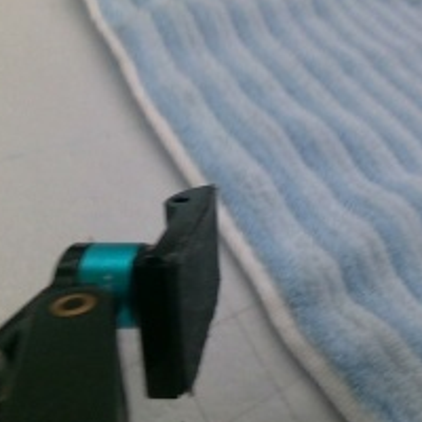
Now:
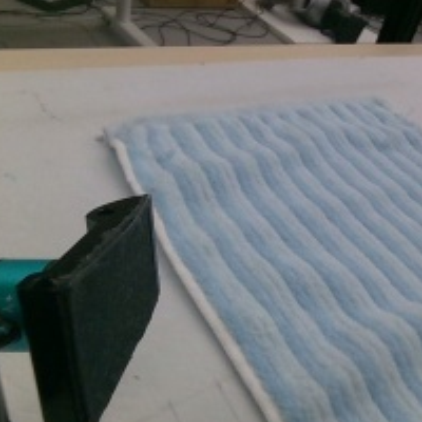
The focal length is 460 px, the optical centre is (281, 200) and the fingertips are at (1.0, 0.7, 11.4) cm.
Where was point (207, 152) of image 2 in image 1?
out of view
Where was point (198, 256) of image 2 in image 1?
[178, 104]
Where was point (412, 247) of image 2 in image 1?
out of view
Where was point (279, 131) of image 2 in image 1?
out of view
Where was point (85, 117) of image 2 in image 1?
out of view
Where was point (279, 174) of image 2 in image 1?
[286, 21]
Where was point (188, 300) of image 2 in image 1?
[161, 151]
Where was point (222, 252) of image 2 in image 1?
[209, 101]
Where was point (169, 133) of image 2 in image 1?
out of view
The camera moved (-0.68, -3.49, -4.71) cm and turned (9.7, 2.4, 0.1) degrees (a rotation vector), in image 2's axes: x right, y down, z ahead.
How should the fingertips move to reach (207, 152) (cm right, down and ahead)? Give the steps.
Match in image 1: out of view, so can't triangulate
Estimated depth ≈ 30.0 cm
Right of the camera = (x − centre x) × depth ÷ focal length = (207 − 281) × 30.0 ÷ 460 = -4.8 cm
Down from the camera = (y − centre y) × depth ÷ focal length = (152 − 200) × 30.0 ÷ 460 = -3.1 cm
From the fingertips = (right, down, depth) − fingertips = (-4.8, -3.1, 30.0) − (1.0, 0.7, 11.4) = (-5.8, -3.8, 18.6) cm
Between the fingers? no
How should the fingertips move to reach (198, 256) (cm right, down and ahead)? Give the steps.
Match in image 1: (178, 104)
Lens distortion: small
Corrected for the turn = (178, 104) rotated by (-9.7, -2.4, -0.1) degrees = (160, 183)
Parallax in y = 183 − 256 = -73 px
Pixels from centre = 183 − 200 = -17 px
Depth = (focal length × move down − pixels from centre × move ahead) ÷ parallax = (460 × (-3.49) − (-17) × (-4.71)) ÷ (-73) = (-1605.4 − 80.07) ÷ (-73) = -1685.47 ÷ (-73) = 23.1 cm
Right of the camera = (x − centre x) × depth ÷ focal length = (198 − 281) × 23.1 ÷ 460 = -4.2 cm
Down from the camera = (y − centre y) × depth ÷ focal length = (256 − 200) × 23.1 ÷ 460 = 2.8 cm
From the fingertips = (right, down, depth) − fingertips = (-4.2, 2.8, 23.1) − (1.0, 0.7, 11.4) = (-5.2, 2.1, 11.7) cm
Between the fingers? no
